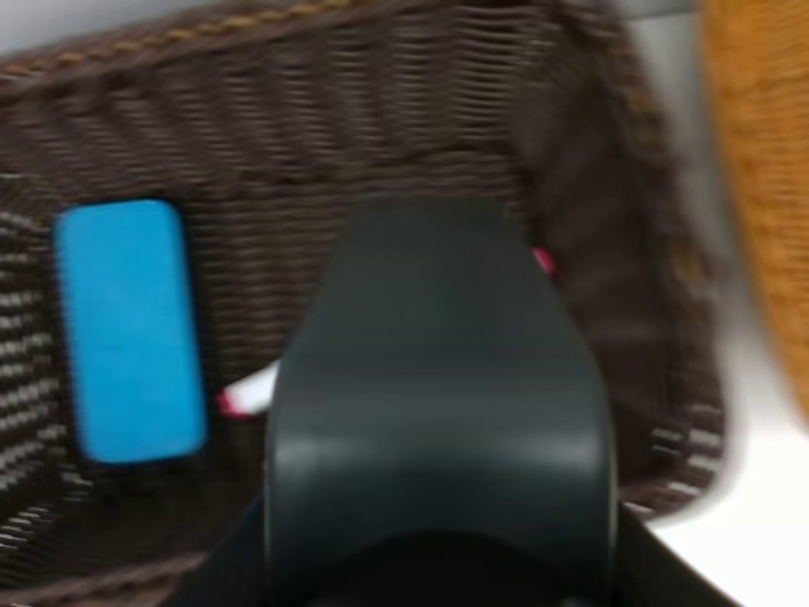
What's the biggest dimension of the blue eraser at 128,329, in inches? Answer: 4.4 in.
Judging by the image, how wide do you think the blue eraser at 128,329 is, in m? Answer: 0.058 m.
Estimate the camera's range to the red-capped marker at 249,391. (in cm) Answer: 32.9 cm.
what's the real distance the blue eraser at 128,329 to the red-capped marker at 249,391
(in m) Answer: 0.060 m.
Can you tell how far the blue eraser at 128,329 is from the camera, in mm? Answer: 334 mm.
